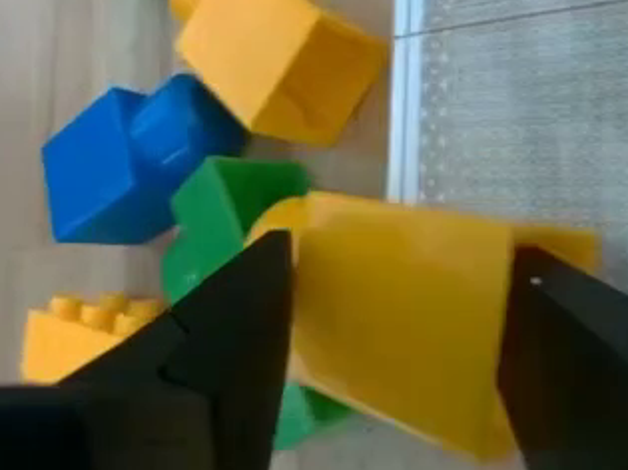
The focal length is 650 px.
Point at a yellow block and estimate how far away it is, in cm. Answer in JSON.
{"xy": [401, 281], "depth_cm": 9.0}
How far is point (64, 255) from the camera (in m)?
0.232
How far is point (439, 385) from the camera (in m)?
0.086
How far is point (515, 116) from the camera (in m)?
0.137
